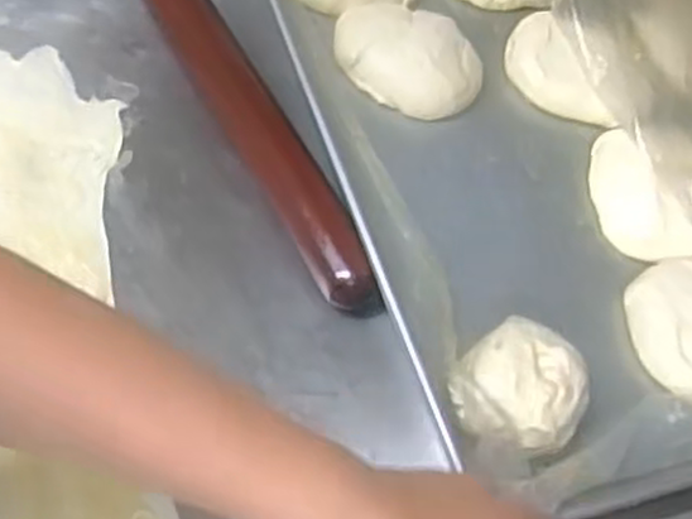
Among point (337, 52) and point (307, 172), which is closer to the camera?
point (307, 172)

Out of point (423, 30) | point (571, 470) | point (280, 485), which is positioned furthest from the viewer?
point (423, 30)

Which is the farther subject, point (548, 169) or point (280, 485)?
point (548, 169)

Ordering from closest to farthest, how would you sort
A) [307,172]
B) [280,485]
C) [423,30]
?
[280,485] < [307,172] < [423,30]

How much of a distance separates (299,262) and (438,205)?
0.119m

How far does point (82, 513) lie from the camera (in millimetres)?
508

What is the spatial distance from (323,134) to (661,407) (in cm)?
27.4

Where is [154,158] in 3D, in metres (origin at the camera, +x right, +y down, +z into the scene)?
(-0.137, -0.072, 0.625)

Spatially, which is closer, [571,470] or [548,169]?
[571,470]

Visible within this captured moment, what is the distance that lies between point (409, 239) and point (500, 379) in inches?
5.11

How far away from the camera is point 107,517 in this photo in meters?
0.509

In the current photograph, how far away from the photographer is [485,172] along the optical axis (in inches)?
26.71

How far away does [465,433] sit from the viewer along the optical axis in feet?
1.808

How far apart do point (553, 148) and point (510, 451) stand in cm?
25.4

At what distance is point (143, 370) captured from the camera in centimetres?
34.9

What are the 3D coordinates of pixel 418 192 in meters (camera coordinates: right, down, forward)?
(0.050, -0.050, 0.657)

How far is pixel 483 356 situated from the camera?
54.8 cm

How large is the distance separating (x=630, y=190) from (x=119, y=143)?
360 mm

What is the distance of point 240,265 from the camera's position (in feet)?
1.947

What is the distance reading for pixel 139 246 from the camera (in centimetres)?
58.1

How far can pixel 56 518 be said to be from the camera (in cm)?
50.4

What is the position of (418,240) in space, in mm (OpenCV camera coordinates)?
(48, -14, 629)

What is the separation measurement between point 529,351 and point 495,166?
183 mm
